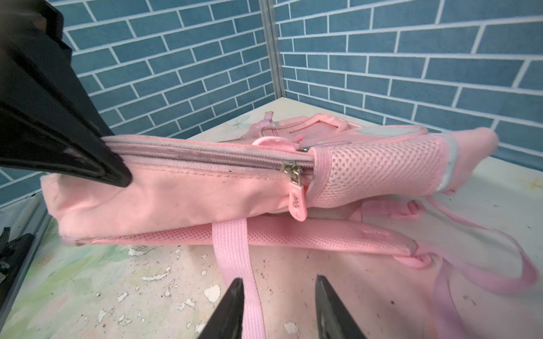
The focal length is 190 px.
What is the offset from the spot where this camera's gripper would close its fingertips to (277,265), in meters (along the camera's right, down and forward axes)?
(0.003, 0.057, 0.152)

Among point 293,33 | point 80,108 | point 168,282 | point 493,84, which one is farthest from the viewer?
point 293,33

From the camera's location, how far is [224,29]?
0.602 meters

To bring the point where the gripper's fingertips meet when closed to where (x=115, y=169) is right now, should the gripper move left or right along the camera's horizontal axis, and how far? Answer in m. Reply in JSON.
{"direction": "left", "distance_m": 0.091}

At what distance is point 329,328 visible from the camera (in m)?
0.070

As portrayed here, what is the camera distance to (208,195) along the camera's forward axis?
130 mm

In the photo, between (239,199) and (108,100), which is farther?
(108,100)

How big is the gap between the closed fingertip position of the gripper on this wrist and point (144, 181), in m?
0.095

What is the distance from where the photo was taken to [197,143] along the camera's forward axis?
118mm

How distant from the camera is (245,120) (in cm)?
63.8

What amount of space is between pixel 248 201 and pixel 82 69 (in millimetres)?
624

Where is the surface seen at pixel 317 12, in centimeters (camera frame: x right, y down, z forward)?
(10.9, -40.7, 50.3)

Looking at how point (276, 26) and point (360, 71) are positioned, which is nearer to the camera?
point (360, 71)

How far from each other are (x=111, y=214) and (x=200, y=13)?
2.124 feet

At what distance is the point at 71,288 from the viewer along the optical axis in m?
0.279

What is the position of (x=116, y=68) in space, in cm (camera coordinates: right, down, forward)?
(-42.0, -26.8, 50.3)

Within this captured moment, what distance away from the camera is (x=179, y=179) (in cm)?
11.9

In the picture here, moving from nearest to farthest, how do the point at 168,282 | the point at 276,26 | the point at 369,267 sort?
the point at 369,267, the point at 168,282, the point at 276,26

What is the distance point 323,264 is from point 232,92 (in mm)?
639

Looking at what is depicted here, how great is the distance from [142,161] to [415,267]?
0.914 feet

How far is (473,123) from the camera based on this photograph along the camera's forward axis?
343mm

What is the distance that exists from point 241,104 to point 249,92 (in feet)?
0.178

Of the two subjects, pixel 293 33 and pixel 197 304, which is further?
pixel 293 33

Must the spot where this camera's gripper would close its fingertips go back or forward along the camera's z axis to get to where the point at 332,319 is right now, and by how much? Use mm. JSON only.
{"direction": "back", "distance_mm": 28}

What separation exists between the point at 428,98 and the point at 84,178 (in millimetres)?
521

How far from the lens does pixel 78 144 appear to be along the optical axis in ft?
0.304

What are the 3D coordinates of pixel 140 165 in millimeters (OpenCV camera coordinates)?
(-83, -6, 117)
